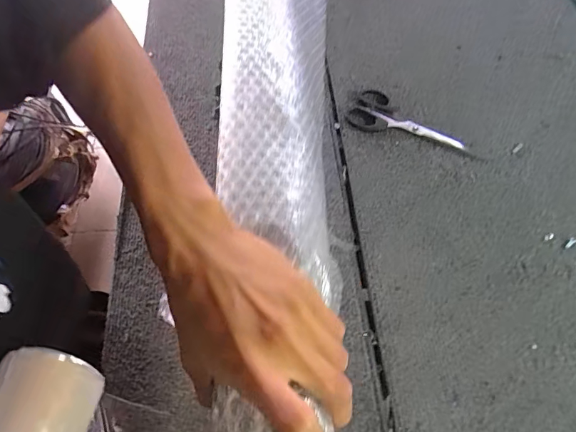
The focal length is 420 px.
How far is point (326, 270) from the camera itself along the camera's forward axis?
0.316m

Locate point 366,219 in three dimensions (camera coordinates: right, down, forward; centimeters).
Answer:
(8.5, 0.3, 46.2)

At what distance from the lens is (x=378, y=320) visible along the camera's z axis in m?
0.410

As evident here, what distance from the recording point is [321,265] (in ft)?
1.026

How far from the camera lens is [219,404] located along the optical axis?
0.833 ft

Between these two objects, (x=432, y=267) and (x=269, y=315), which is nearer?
(x=269, y=315)

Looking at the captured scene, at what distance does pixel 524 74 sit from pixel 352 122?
0.251 meters

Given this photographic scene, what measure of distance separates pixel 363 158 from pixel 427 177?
0.247ft

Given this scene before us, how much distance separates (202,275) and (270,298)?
0.141 ft

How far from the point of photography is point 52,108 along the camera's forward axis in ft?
5.032

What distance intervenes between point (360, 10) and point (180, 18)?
279 millimetres

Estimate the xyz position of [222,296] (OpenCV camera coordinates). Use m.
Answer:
(-0.038, 0.047, 0.248)

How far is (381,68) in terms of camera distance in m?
0.587

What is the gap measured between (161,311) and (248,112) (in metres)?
0.182

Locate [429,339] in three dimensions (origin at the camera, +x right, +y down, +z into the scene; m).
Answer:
(0.133, 0.116, 0.400)

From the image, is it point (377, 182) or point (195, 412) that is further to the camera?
point (377, 182)

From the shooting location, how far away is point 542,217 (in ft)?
1.496

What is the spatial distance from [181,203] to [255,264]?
63 mm

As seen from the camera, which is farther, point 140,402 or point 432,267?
point 432,267

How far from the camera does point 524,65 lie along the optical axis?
574 mm

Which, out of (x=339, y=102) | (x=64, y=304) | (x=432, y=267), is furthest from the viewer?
(x=339, y=102)

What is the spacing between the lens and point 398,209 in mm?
469

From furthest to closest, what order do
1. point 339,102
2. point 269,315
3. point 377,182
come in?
point 339,102 → point 377,182 → point 269,315
